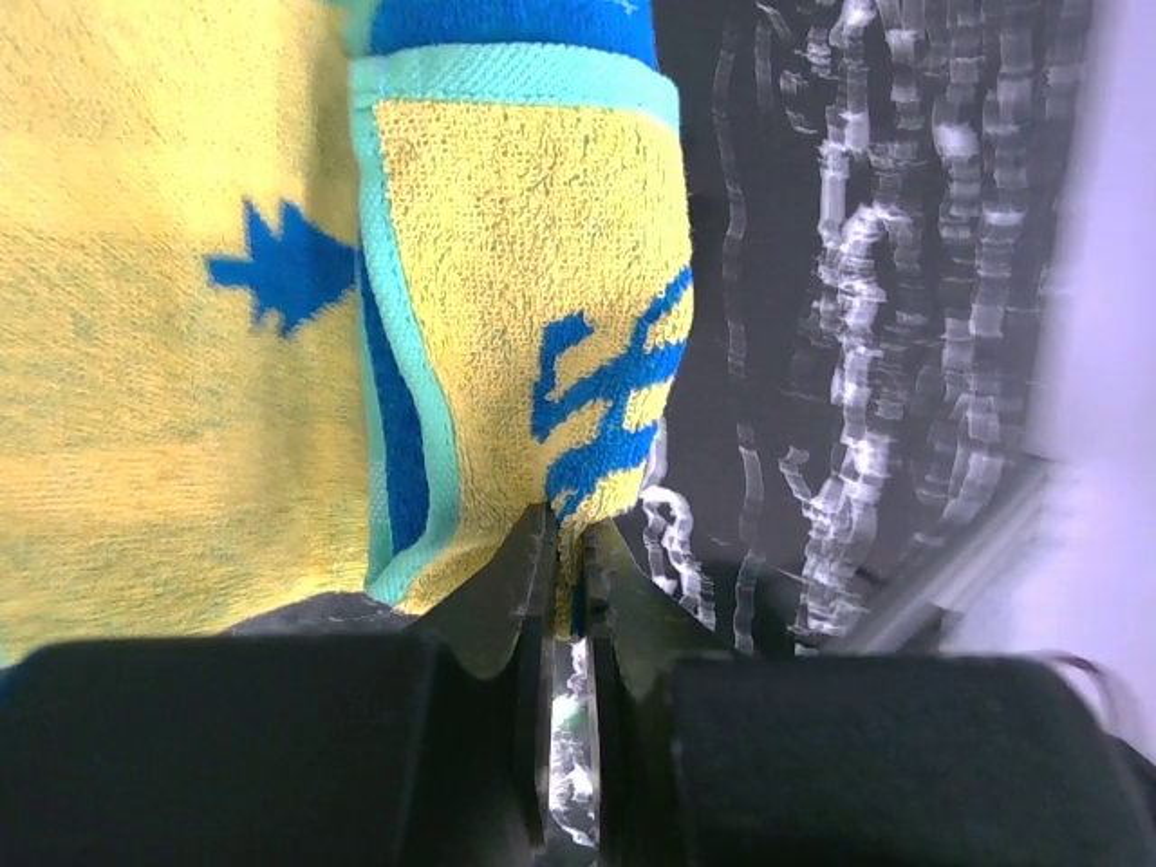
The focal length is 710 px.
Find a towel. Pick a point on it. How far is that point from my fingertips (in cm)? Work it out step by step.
Where the fingertips would meet: at (571, 531), depth ≈ 14.9 cm
Towel: at (515, 125), depth ≈ 12.3 cm
Forward = object depth − fingertip depth = 12.3 − 14.9 = -2.6 cm
Right of the fingertips ≈ -0.9 cm
Down from the fingertips ≈ -7.4 cm
Total distance = √(forward² + right² + down²) = √((-2.6)² + (-0.9)² + (-7.4)²) = 7.9 cm
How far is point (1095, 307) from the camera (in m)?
0.509
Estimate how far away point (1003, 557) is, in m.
0.549
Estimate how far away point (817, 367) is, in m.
0.299
